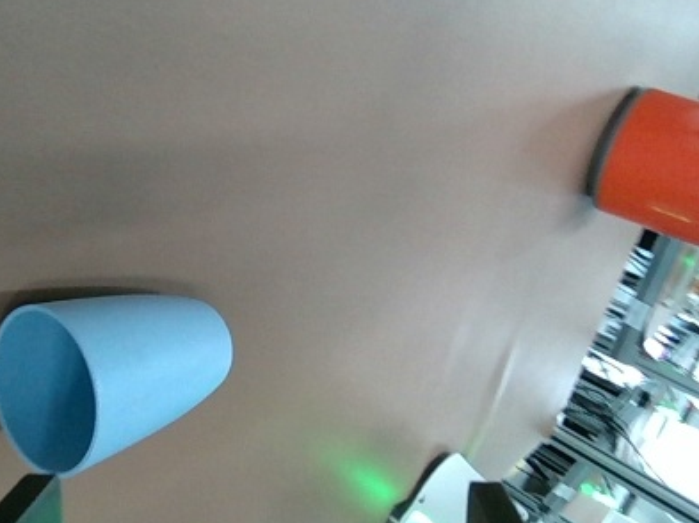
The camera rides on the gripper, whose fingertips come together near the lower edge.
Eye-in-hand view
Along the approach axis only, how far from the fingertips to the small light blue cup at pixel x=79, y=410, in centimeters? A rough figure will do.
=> 19
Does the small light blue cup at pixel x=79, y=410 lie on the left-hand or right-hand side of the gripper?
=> left
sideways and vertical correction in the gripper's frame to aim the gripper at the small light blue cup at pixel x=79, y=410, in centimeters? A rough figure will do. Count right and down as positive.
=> (-11, 3)
